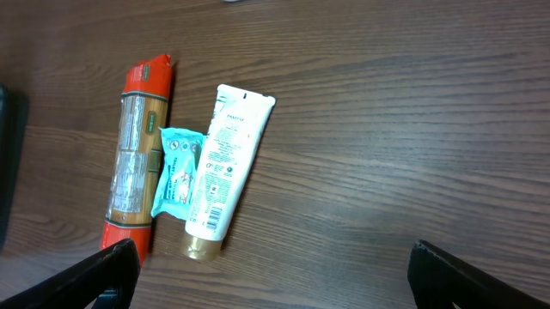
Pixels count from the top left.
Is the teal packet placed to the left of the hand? Yes.
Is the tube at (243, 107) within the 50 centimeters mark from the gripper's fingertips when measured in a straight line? Yes.
